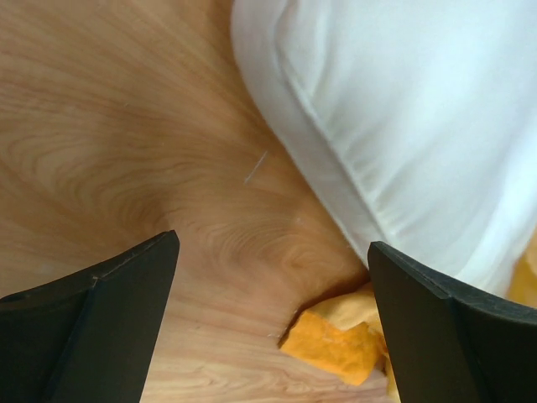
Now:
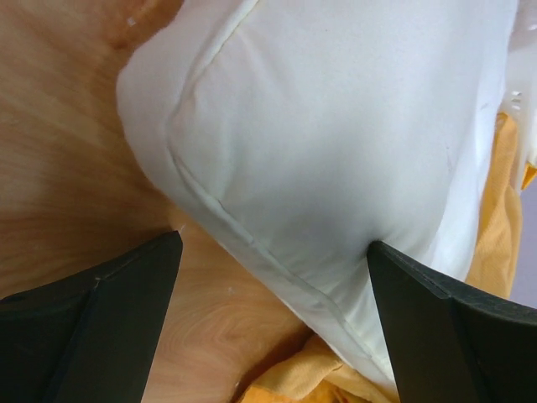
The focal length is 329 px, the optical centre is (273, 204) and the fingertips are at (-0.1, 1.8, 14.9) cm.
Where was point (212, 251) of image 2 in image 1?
[287, 180]
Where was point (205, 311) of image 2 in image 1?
[277, 233]
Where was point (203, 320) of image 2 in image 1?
[274, 241]
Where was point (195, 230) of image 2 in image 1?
[275, 158]
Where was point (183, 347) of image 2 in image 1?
[255, 260]
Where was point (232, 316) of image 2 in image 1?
[297, 246]
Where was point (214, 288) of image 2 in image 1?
[285, 214]
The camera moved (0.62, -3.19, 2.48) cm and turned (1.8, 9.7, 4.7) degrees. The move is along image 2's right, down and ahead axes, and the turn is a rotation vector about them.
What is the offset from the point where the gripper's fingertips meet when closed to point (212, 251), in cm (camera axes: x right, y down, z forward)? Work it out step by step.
Same point in image 1: (287, 180)
Lens distortion: small
With the camera's turn undone = (287, 180) rotated by (-1.8, -9.7, -4.7) degrees = (230, 191)
Disparity in y = 191 − 251 = -60 px
Pixels from centre = 191 − 204 = -13 px
Depth = (focal length × move down − pixels from centre × move ahead) / disparity = (329 × (-3.19) − (-13) × 2.48) / (-60) = (-1049.51 − (-32.24)) / (-60) = -1017.27 / (-60) = 17.0 cm
Right of the camera = (x − centre x) × depth / focal length = (212 − 273) × 17.0 / 329 = -3.2 cm
Down from the camera = (y − centre y) × depth / focal length = (251 − 204) × 17.0 / 329 = 2.4 cm
From the fingertips = (right, down, depth) − fingertips = (-3.2, 2.4, 17.0) − (-0.1, 1.8, 14.9) = (-3.1, 0.6, 2.1) cm
Between the fingers? no
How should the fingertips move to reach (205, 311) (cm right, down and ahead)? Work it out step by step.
Same point in image 1: (277, 233)
Lens distortion: small
With the camera's turn undone = (277, 233) rotated by (-1.8, -9.7, -4.7) degrees = (224, 246)
Disparity in y = 246 − 311 = -65 px
Pixels from centre = 246 − 204 = 42 px
Depth = (focal length × move down − pixels from centre × move ahead) / disparity = (329 × (-3.19) − 42 × 2.48) / (-65) = (-1049.51 − 104.16) / (-65) = -1153.67 / (-65) = 17.7 cm
Right of the camera = (x − centre x) × depth / focal length = (205 − 273) × 17.7 / 329 = -3.7 cm
Down from the camera = (y − centre y) × depth / focal length = (311 − 204) × 17.7 / 329 = 5.8 cm
From the fingertips = (right, down, depth) − fingertips = (-3.7, 5.8, 17.7) − (-0.1, 1.8, 14.9) = (-3.6, 4.0, 2.8) cm
Between the fingers? no
